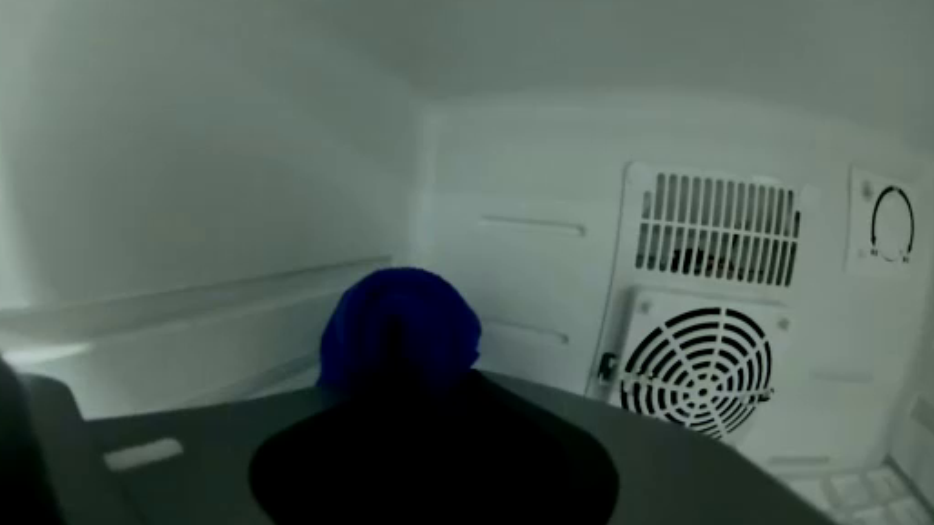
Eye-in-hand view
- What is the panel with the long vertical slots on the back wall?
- A vent grille
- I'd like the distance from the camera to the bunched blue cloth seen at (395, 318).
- 0.098 m
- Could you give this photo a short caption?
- Blue bundle inside a pale, vented compartment
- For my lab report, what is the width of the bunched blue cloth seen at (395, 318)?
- 0.043 m
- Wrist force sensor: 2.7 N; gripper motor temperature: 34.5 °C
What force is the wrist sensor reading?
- 2.7 N
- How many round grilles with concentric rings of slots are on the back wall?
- One
